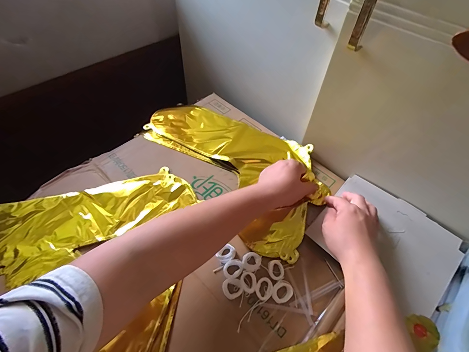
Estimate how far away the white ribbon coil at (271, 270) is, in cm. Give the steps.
Edges: (276, 259), (276, 280)
True size ~ 3.1 cm
Apparent size = 280 - 259 = 21 px
Focal length ~ 260 px
Distance from the camera = focal length * true size / apparent size = 260 * 3.1 / 21 = 38.4 cm
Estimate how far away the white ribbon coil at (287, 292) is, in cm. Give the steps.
Edges: (282, 280), (282, 303)
True size ~ 3.3 cm
Apparent size = 303 - 280 = 23 px
Distance from the camera = focal length * true size / apparent size = 260 * 3.3 / 23 = 37.3 cm
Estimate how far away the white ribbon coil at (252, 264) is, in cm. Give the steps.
Edges: (251, 251), (251, 272)
True size ~ 3.0 cm
Apparent size = 272 - 251 = 21 px
Distance from the camera = focal length * true size / apparent size = 260 * 3.0 / 21 = 37.1 cm
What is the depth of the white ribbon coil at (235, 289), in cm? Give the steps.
Edges: (231, 278), (231, 300)
True size ~ 3.1 cm
Apparent size = 300 - 278 = 22 px
Distance from the camera = focal length * true size / apparent size = 260 * 3.1 / 22 = 36.6 cm
